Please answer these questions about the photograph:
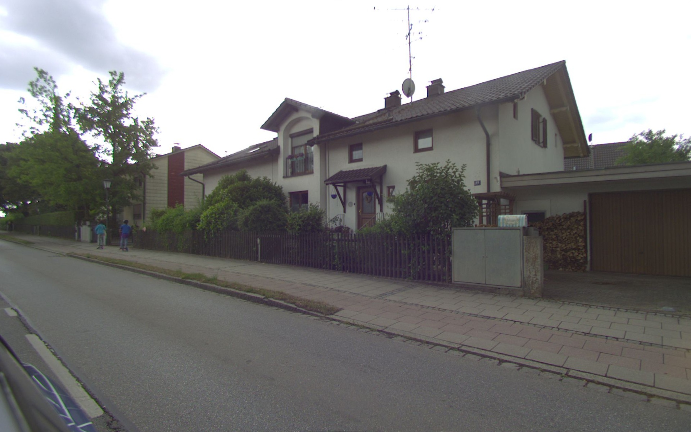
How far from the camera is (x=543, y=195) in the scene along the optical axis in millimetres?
11410

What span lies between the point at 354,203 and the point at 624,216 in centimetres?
889

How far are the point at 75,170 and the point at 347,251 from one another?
27.1 meters

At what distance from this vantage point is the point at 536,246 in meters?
6.44

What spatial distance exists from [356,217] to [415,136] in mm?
4000

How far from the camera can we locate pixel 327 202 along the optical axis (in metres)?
16.1

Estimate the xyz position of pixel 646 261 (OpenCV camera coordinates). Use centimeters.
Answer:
(836, 123, 980)

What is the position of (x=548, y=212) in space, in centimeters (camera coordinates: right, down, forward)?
(655, -7, 1130)

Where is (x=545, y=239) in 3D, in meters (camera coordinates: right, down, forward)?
(3.67, 0.43, 6.41)

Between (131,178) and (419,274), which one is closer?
(419,274)

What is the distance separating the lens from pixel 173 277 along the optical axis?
9.28 metres

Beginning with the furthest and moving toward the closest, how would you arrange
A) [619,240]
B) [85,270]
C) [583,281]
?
1. [85,270]
2. [619,240]
3. [583,281]

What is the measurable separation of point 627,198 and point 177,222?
16.6 meters

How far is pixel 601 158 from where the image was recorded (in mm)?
38015

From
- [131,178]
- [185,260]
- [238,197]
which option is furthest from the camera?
[131,178]

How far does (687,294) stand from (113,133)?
34.5m

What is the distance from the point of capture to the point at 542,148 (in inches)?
581

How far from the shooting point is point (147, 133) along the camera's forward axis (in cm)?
3031

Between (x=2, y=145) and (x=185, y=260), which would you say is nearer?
(x=185, y=260)

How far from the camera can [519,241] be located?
6637 mm

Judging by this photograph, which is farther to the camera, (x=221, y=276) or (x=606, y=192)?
(x=606, y=192)

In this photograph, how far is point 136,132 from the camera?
27.8 meters

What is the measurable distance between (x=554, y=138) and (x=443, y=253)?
38.4 feet
